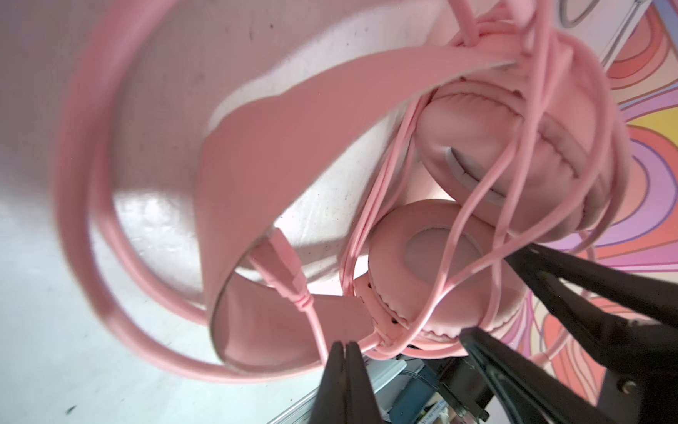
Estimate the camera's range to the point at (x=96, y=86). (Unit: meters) 0.066 m
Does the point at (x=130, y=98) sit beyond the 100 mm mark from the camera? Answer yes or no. no
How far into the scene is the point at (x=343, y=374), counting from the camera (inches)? 3.0 in
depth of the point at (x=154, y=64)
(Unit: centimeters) 7.1 cm
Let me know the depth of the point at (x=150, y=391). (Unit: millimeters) 135 mm
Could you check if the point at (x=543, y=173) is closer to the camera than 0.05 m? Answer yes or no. no
